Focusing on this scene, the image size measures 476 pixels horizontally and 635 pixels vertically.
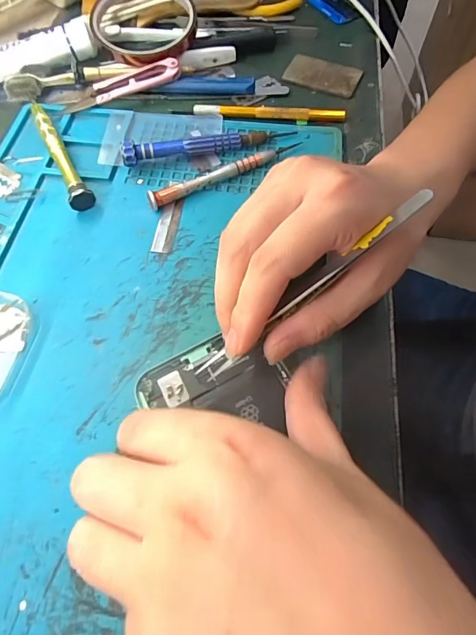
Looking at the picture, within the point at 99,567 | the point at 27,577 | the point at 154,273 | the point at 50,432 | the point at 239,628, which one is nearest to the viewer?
the point at 239,628

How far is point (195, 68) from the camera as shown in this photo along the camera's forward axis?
0.326 metres

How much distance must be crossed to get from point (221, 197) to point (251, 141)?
0.050 m

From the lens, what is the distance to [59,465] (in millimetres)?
219

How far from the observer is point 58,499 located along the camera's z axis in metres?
0.213

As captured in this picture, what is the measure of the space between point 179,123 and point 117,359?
183 millimetres

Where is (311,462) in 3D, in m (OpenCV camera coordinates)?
(0.024, 0.044, 0.148)

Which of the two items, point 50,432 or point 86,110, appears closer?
point 50,432

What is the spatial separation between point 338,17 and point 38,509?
0.429m

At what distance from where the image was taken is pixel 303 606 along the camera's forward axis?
120 millimetres

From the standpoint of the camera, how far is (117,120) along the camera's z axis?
0.305 meters

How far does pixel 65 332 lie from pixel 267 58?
27.8cm

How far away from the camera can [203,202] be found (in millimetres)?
277

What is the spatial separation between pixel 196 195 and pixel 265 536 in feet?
0.691

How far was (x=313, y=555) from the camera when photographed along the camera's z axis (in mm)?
123

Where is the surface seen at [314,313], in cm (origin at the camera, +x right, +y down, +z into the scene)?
(3.6, -0.5, 19.6)

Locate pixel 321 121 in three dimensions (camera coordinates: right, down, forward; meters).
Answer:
(0.064, -0.152, 0.301)

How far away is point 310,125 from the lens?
0.984 ft

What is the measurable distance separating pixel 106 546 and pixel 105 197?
0.208 meters

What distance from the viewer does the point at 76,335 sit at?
24.4cm

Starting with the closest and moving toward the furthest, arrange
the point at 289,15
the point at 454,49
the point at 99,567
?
the point at 99,567
the point at 289,15
the point at 454,49

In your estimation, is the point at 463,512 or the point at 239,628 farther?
the point at 463,512
